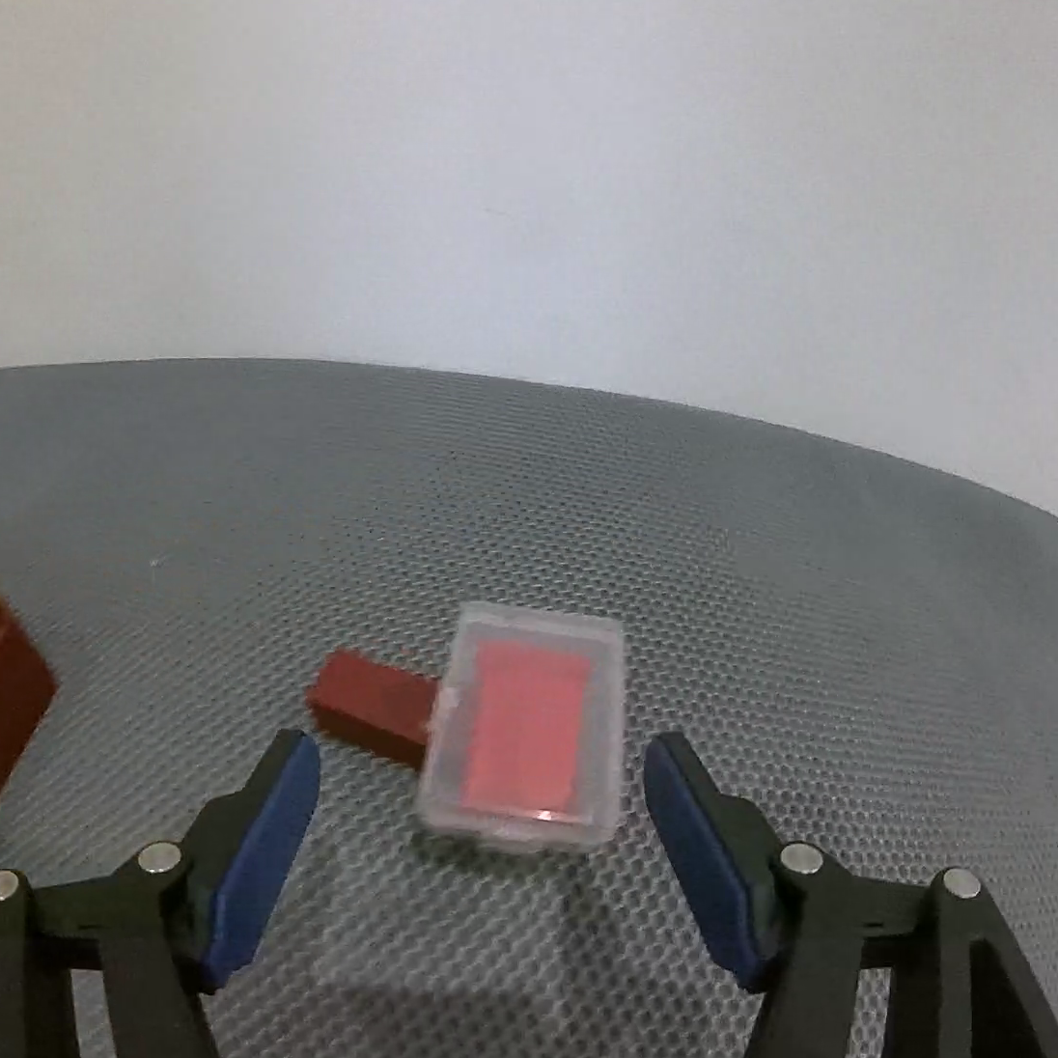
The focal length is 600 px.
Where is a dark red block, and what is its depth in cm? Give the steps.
Pixel: (370, 704)
Endpoints: (356, 745), (386, 664)
Size in pixels = sqrt((386 - 356)^2 + (745 - 664)^2) = 86 px
True size: about 2.7 cm
Distance = focal length * true size / size in pixels = 600 * 2.7 / 86 = 18.8 cm
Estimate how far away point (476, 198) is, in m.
0.29
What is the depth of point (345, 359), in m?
0.37
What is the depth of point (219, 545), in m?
0.24
